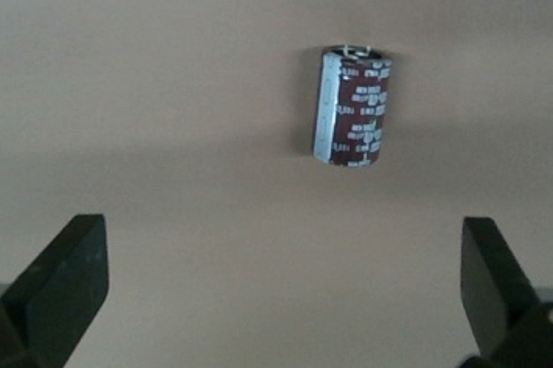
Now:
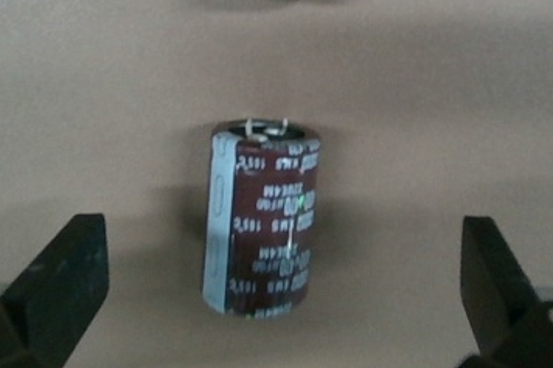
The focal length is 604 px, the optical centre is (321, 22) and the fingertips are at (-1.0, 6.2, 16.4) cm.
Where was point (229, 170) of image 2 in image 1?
[335, 76]
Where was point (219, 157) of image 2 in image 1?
[328, 68]
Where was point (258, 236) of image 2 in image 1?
[352, 117]
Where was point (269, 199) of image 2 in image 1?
[359, 95]
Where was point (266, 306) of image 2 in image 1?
[354, 160]
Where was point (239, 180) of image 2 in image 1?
[342, 83]
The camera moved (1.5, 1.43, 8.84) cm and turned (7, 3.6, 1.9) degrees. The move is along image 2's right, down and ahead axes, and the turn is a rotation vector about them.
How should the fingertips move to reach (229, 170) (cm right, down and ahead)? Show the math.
Match in image 1: (335, 76)
Lens distortion: small
Without the rotation = (335, 76) rotated by (-7, -3.6, -1.9) degrees = (300, 152)
Shift in x = 300 - 229 = 71 px
Pixels from centre = 300 - 321 = -21 px
Depth = (focal length · move right - pixels from centre · move ahead) / shift = (604 · 1.5 - (-21) · 8.84) / 71 = (906 - (-185.64)) / 71 = 1091.64 / 71 = 15.4 cm
Right of the camera = (x - centre x) · depth / focal length = (229 - 321) · 15.4 / 604 = -2.3 cm
Down from the camera = (y - centre y) · depth / focal length = (170 - 22) · 15.4 / 604 = 3.8 cm
From the fingertips = (right, down, depth) - fingertips = (-2.3, 3.8, 15.4) - (-1.0, 6.2, 16.4) = (-1.3, -2.4, -1.0) cm
If I closed now, would that point be between the fingertips? no
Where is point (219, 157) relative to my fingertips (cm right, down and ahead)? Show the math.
Match in image 1: (328, 68)
Lens distortion: small
Without the rotation = (328, 68) rotated by (-7, -3.6, -1.9) degrees = (293, 144)
Shift in x = 293 - 219 = 74 px
Pixels from centre = 293 - 321 = -28 px
Depth = (focal length · move right - pixels from centre · move ahead) / shift = (604 · 1.5 - (-28) · 8.84) / 74 = (906 - (-247.52)) / 74 = 1153.52 / 74 = 15.6 cm
Right of the camera = (x - centre x) · depth / focal length = (219 - 321) · 15.6 / 604 = -2.6 cm
Down from the camera = (y - centre y) · depth / focal length = (157 - 22) · 15.6 / 604 = 3.5 cm
From the fingertips = (right, down, depth) - fingertips = (-2.6, 3.5, 15.6) - (-1.0, 6.2, 16.4) = (-1.6, -2.7, -0.8) cm
If I closed now, would that point be between the fingertips? no
